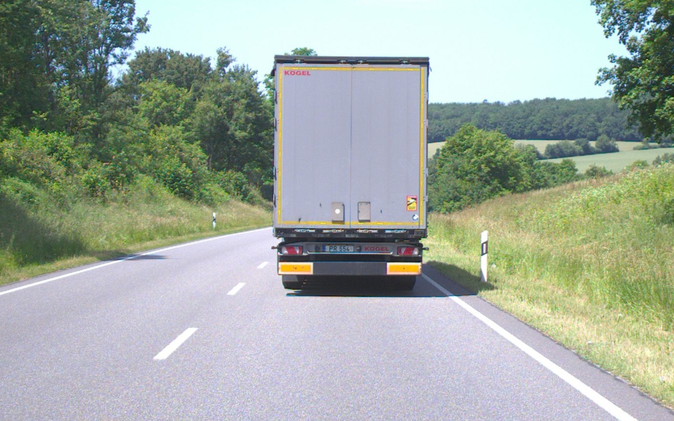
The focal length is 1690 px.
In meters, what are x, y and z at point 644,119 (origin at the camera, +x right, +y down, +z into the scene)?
(7.60, -2.23, 41.81)

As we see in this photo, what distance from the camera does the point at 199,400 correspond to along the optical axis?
13184mm

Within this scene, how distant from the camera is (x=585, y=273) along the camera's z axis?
31.0 meters

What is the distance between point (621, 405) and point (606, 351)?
4250 millimetres

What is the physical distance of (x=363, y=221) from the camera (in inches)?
1068

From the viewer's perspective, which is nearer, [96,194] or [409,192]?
[409,192]

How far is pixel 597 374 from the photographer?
607 inches

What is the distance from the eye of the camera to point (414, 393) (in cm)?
1390

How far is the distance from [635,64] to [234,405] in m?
28.9

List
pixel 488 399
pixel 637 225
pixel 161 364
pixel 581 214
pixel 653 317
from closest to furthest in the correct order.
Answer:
1. pixel 488 399
2. pixel 161 364
3. pixel 653 317
4. pixel 637 225
5. pixel 581 214

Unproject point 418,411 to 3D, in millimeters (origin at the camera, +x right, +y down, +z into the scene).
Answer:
(606, 1497, 12672)

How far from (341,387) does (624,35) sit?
2728 cm

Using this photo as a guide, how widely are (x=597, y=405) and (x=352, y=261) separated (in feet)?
50.4

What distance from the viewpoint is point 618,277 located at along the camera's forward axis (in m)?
27.3

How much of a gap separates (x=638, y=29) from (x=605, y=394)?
1067 inches

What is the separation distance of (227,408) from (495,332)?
806 centimetres

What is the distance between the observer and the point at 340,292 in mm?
29618

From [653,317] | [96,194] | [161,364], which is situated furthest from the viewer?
[96,194]

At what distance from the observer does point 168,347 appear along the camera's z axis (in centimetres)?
1814

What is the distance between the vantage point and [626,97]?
137ft

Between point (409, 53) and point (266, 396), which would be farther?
point (409, 53)

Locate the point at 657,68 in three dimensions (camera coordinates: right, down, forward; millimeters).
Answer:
(7407, -3250, 39125)

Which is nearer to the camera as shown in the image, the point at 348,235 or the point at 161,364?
the point at 161,364
